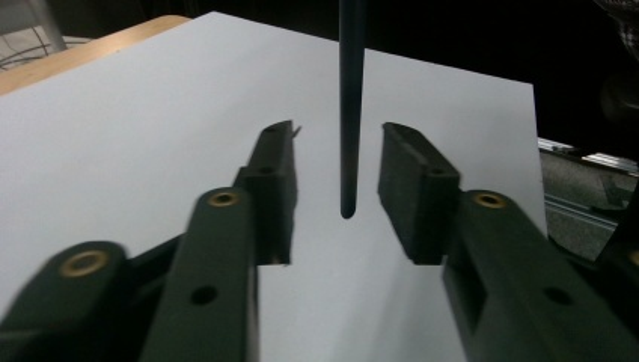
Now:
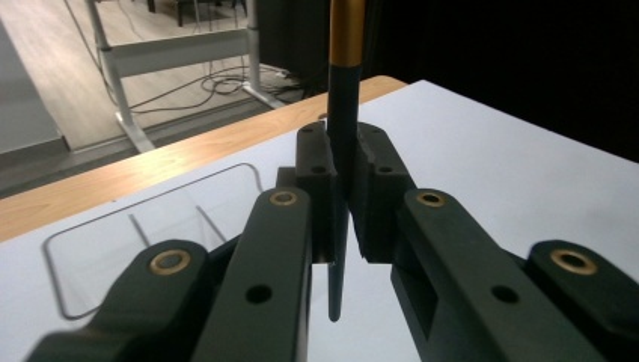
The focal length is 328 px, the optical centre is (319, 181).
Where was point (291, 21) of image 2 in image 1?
out of view
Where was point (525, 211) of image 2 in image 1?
[312, 141]
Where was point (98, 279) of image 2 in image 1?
out of view
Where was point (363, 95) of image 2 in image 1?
[133, 41]
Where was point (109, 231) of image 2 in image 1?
out of view
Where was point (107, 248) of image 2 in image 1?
out of view
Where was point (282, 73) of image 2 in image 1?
hidden
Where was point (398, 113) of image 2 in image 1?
[168, 54]
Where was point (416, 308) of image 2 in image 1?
on the gripper
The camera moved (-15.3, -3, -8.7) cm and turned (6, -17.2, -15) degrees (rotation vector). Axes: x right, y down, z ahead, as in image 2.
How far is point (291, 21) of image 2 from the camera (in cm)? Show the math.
Same point in image 1: out of view, so can't triangulate
Estimated depth ≈ 199.6 cm
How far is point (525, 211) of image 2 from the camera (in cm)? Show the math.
Same point in image 1: (312, 141)
Lens distortion: small
With the camera's turn undone = (312, 141) rotated by (-6, 17.2, 15) degrees = (418, 187)
Disparity in x = 418 − 525 = -107 px
Pixels from centre = 418 − 319 = 99 px
Depth = (focal length × move right − pixels from centre × move ahead) ÷ disparity = (328 × (-15.3) − 99 × (-8.7)) ÷ (-107) = (-5018.4 − (-861.3)) ÷ (-107) = -4157.1 ÷ (-107) = 38.9 cm
